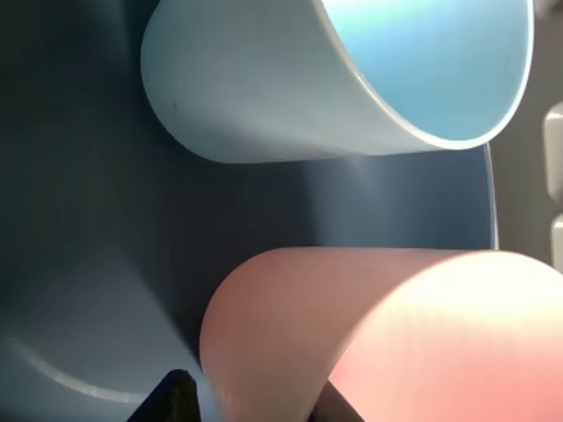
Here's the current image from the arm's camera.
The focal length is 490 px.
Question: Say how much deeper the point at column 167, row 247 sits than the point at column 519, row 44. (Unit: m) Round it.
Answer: 0.03 metres

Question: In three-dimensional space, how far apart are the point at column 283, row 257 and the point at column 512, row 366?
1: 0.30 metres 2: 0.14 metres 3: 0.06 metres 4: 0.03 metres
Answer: 3

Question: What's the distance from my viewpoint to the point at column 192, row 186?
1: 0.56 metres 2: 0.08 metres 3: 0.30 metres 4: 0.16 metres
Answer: 4

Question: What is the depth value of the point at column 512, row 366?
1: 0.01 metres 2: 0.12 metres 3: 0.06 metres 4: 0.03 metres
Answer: 2

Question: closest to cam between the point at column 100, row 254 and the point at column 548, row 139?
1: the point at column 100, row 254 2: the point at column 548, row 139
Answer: 1

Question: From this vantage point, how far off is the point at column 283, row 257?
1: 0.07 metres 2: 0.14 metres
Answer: 2

